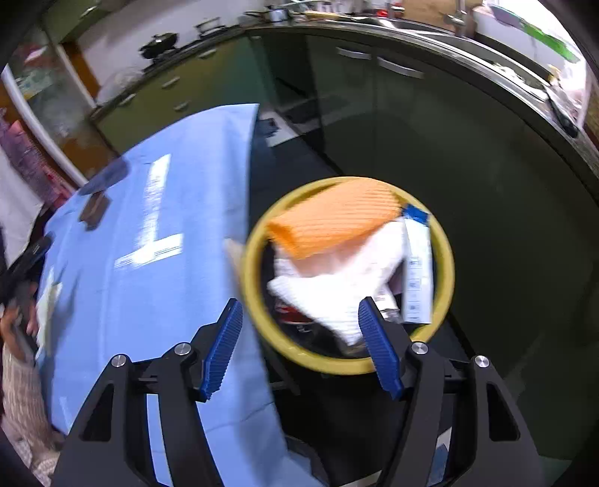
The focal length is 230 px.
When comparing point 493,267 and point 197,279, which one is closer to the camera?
point 197,279

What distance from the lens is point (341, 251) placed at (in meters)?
0.217

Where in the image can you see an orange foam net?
(337,221)

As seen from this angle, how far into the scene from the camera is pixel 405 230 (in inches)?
8.87

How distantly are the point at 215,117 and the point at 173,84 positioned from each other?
1.387m

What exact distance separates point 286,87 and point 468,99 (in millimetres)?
1131

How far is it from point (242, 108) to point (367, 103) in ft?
1.335

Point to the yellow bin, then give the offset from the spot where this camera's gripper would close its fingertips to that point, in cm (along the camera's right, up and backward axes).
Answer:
(447,262), offset (16.1, 1.9, -7.9)

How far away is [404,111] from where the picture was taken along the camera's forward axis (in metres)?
0.457

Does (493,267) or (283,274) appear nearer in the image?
(283,274)

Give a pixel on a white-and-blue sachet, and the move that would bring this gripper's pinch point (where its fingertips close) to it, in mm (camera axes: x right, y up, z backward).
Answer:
(417, 277), offset (118, 6, -74)

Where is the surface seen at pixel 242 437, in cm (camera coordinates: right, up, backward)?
(-4.2, -14.8, -12.9)

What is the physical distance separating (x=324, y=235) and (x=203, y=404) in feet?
0.588

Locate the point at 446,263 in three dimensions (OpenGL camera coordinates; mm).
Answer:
(160, -18, -209)

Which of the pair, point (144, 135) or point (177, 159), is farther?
point (144, 135)

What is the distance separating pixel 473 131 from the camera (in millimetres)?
299

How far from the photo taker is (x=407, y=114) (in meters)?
0.452

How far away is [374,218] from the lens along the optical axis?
0.215 metres

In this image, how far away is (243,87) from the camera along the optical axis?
1392 millimetres

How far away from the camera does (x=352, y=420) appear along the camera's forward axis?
64.1 cm
